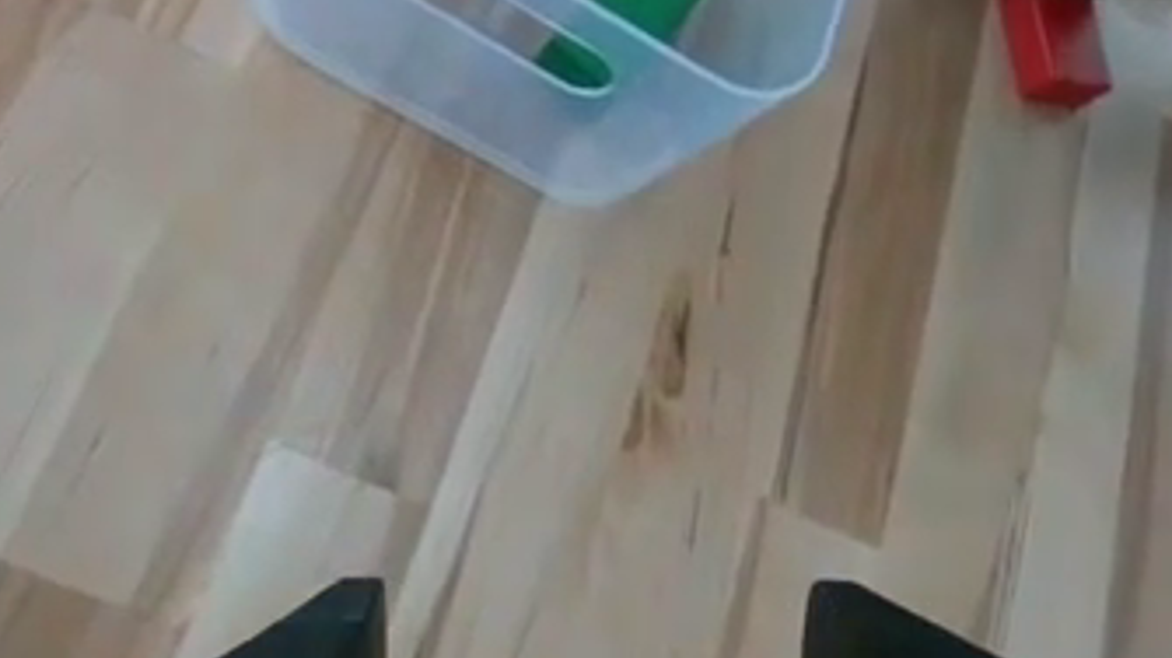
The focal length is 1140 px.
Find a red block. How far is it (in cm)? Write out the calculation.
Position in the image: (1051, 29)
Endpoints: (1005, 36), (1093, 17)
Size in pixels = sqrt((1093 - 1005)^2 + (36 - 17)^2) = 90 px
True size: about 3.3 cm
Depth = focal length * true size / size in pixels = 1140 * 3.3 / 90 = 41.8 cm
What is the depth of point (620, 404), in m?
0.311
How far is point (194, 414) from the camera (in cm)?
26.8
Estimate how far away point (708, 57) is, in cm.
33.6
